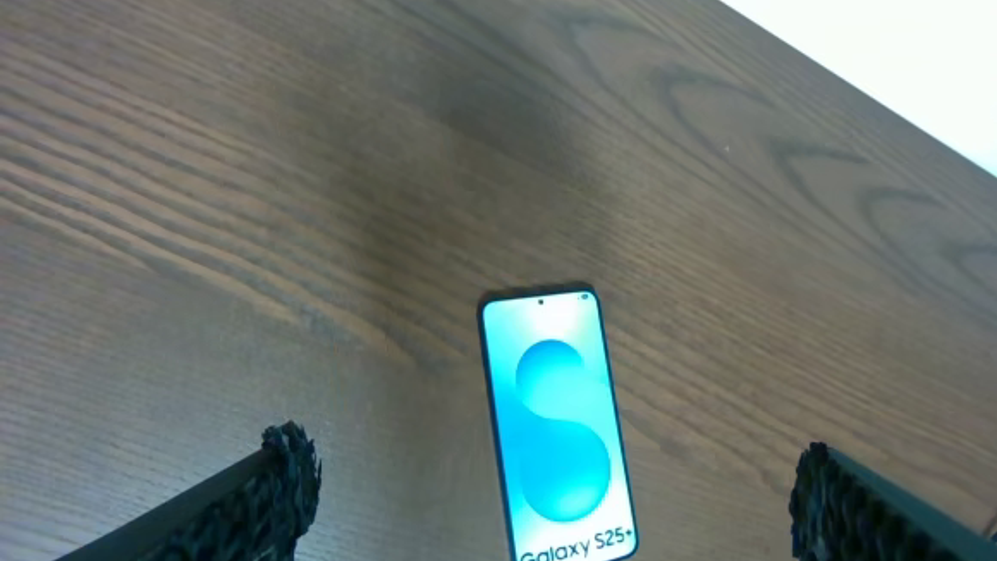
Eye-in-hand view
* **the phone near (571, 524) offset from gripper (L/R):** Right 0.010 m.
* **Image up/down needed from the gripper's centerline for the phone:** Down.
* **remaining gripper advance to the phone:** 0.148 m.
